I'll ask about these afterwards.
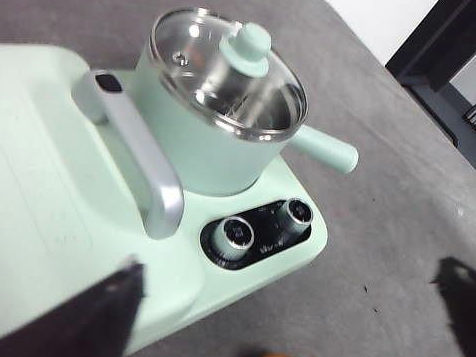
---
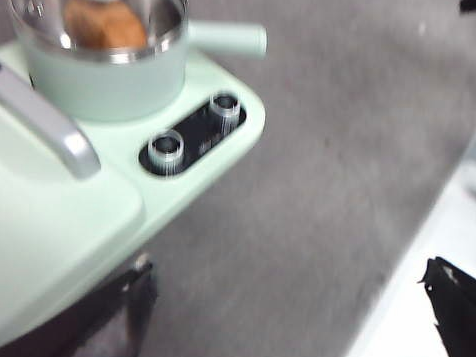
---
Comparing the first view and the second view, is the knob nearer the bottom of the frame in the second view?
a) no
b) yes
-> a
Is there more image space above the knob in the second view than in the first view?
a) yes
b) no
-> b
